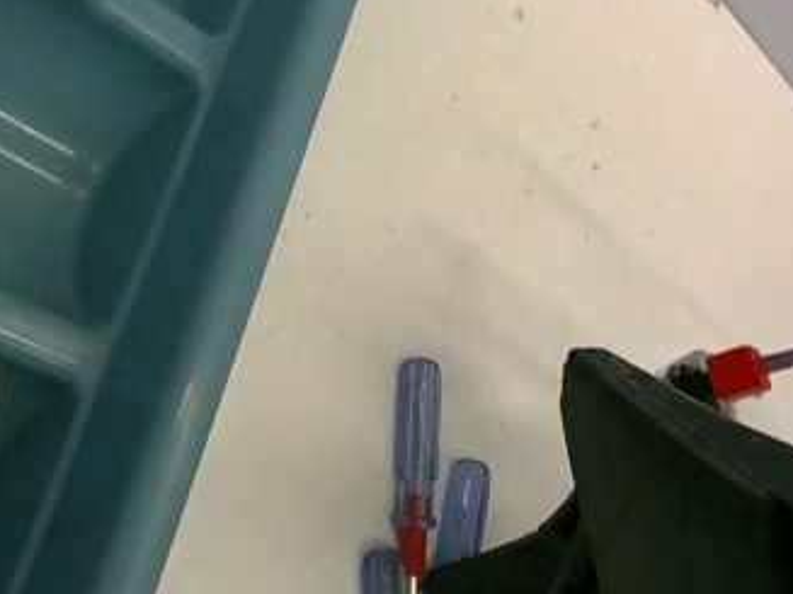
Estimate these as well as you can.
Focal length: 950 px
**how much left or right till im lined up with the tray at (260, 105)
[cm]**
left: 1.2

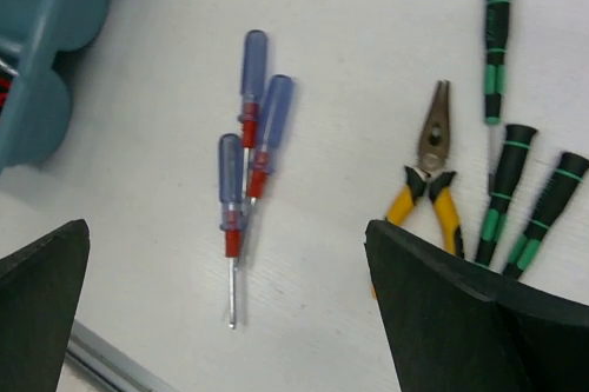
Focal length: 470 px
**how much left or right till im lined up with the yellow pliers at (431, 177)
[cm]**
right: 14.2

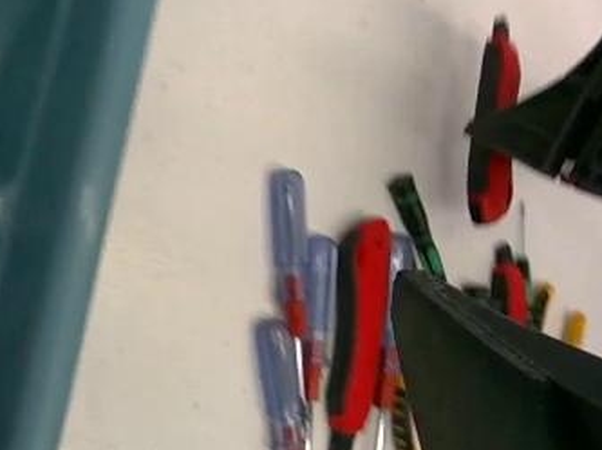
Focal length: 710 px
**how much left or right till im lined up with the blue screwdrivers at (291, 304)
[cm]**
right: 5.8

